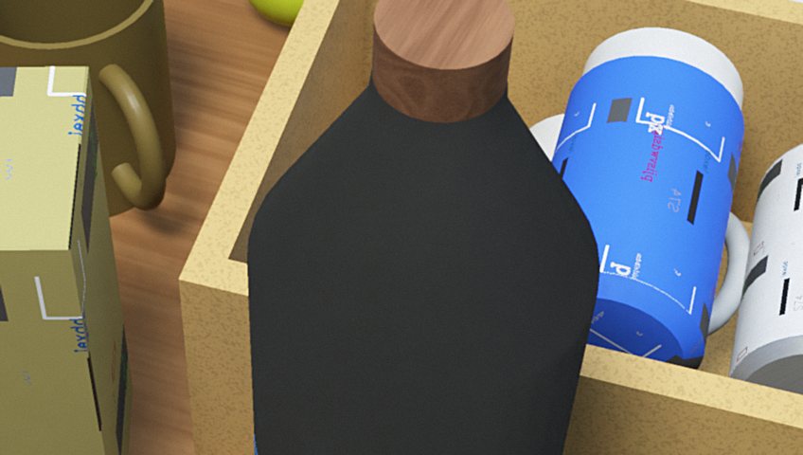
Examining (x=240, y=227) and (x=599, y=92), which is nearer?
(x=240, y=227)

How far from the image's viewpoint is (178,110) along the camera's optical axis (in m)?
0.762

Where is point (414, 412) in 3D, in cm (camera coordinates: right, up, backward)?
(0.3, -4.3, -38.8)

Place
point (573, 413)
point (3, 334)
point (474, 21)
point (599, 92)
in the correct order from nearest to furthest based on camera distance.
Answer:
point (474, 21)
point (3, 334)
point (573, 413)
point (599, 92)

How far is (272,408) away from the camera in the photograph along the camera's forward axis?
423 mm

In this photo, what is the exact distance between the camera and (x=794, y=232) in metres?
0.600

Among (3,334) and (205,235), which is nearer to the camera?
(3,334)

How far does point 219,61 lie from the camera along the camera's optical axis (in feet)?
2.573

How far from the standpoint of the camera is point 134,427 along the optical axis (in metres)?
0.651

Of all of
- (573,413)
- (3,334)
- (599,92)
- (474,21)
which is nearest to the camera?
(474,21)

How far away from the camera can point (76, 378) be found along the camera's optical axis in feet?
1.728

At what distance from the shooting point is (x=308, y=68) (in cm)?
61.3

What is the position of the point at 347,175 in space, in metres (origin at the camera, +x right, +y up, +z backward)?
(-0.012, 0.012, -0.374)

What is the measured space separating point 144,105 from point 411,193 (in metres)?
0.301

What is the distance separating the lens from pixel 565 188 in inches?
15.98

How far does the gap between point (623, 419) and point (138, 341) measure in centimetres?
22.6

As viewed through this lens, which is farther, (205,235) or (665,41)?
(665,41)

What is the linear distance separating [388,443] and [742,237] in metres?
0.293

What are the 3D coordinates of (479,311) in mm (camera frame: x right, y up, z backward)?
(18, -19, -378)

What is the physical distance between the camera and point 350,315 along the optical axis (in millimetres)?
381

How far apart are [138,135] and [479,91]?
0.318 metres

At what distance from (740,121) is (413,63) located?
292mm
